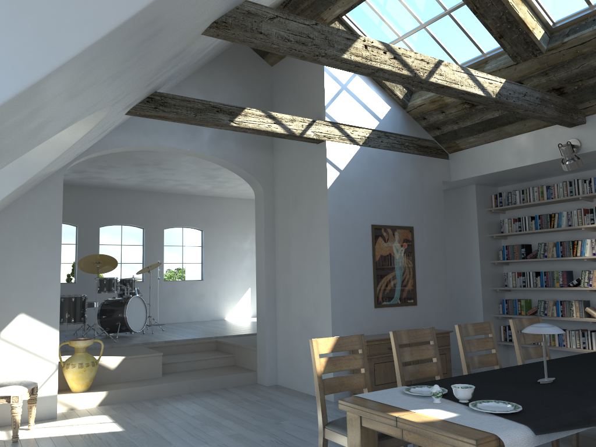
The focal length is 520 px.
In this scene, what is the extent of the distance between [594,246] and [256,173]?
14.8 ft

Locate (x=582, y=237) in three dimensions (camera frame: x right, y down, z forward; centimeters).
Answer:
(382, 18, 691)

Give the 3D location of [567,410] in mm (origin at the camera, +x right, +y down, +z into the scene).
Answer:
(1329, 921, 2548)

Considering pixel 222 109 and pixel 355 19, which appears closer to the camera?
pixel 222 109

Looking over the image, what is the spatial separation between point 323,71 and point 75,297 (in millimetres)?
5358

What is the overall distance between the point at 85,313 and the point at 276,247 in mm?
3650

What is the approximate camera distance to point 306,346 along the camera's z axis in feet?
21.2

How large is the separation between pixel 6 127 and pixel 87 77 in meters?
0.39

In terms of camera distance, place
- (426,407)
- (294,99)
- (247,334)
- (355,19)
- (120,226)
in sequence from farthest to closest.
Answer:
(120,226) > (247,334) > (294,99) > (355,19) > (426,407)

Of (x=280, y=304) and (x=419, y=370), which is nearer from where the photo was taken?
(x=419, y=370)

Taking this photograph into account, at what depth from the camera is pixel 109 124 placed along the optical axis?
16.2 ft

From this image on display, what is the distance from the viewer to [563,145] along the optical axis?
19.4 feet

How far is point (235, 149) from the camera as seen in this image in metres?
7.03

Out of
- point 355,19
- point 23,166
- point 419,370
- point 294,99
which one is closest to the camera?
point 419,370

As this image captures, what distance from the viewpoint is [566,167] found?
5894 mm

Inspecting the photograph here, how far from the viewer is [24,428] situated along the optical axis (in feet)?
16.9

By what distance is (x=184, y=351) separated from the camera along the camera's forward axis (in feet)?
26.3

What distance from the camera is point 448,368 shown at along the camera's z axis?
258 inches

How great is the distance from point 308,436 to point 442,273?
3.37 meters

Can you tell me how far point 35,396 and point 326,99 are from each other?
4555 mm

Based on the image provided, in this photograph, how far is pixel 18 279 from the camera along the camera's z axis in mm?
5462

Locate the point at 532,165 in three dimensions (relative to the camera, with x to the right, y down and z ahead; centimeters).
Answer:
(292, -73, 644)

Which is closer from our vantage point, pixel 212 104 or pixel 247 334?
pixel 212 104
